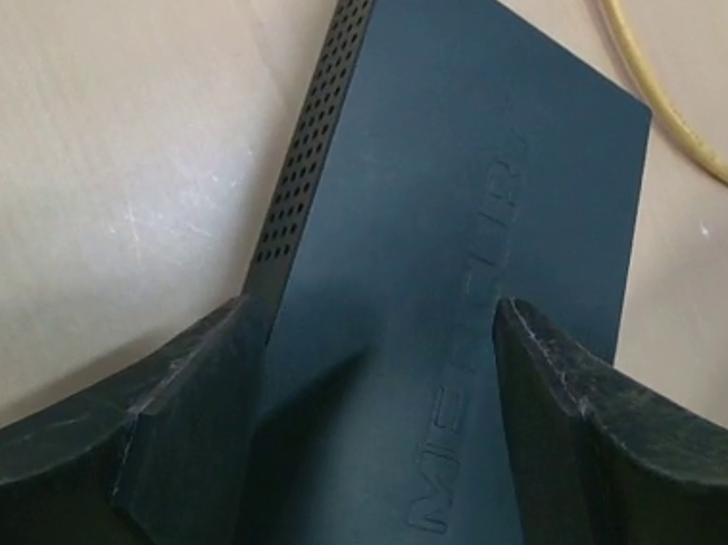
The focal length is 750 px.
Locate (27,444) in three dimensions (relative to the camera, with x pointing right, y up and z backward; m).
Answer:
(-0.035, -0.018, -0.082)

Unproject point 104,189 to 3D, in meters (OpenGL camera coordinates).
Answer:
(-0.055, 0.018, -0.164)

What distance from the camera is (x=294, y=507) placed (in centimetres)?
15.1

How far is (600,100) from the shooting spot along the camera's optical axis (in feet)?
0.69

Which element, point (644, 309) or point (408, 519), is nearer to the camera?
point (408, 519)

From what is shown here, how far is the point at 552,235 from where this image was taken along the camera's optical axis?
0.647 feet

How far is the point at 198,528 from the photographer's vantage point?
112mm

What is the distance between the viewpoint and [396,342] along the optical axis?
0.552ft

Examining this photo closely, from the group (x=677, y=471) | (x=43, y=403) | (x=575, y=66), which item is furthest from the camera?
(x=575, y=66)

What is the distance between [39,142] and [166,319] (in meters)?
0.04

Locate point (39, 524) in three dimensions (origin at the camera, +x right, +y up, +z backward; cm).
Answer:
(-2.7, -2.1, -6.6)

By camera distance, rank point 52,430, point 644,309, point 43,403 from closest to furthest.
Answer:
point 52,430, point 43,403, point 644,309

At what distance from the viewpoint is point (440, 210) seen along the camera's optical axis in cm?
17.8

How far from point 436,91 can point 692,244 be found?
0.446ft

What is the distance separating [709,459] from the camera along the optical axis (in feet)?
0.22

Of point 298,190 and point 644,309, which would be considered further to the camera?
point 644,309

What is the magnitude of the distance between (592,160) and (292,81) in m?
0.09

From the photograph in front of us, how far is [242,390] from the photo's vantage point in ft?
0.45

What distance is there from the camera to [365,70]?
171mm

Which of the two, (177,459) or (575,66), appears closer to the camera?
(177,459)

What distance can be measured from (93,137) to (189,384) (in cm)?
8.1

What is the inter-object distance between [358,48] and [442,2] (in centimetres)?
2.9

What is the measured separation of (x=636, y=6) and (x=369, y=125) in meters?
0.15
